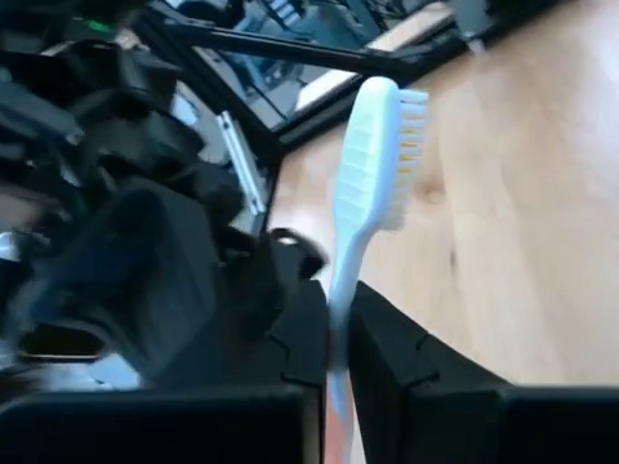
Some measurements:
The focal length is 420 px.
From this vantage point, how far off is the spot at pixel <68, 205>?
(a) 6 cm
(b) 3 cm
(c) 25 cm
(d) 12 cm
d
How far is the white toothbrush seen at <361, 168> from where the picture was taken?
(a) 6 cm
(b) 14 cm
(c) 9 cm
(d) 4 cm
c
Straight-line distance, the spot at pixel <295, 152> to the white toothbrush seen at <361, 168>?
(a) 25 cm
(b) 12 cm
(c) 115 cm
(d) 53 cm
d
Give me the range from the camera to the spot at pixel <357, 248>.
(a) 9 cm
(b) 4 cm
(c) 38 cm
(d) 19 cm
a
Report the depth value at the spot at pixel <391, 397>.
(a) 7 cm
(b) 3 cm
a
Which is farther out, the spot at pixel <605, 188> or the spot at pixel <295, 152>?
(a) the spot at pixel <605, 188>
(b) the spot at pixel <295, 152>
b
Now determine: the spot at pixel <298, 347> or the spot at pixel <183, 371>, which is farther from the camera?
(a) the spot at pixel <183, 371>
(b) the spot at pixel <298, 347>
a
